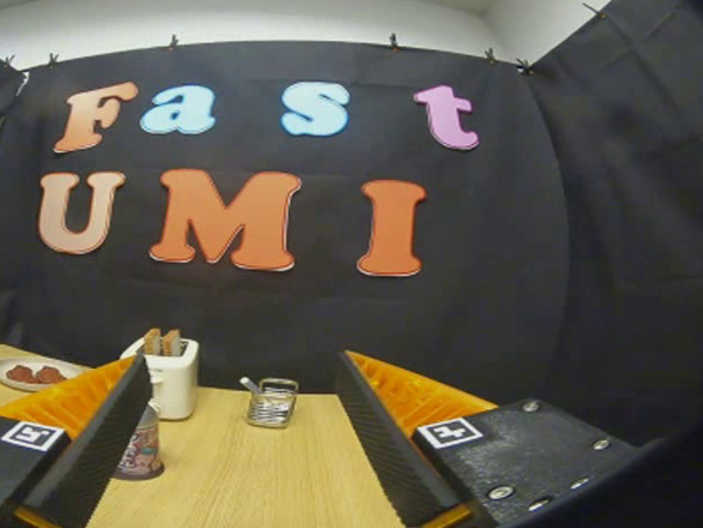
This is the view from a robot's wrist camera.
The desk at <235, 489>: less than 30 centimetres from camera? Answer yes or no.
No
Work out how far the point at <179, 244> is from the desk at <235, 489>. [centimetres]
70.7 centimetres
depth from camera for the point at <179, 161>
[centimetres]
90.0 centimetres
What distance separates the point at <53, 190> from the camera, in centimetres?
82.5 centimetres
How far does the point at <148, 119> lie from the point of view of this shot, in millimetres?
887 millimetres
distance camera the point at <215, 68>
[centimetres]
92.8 centimetres
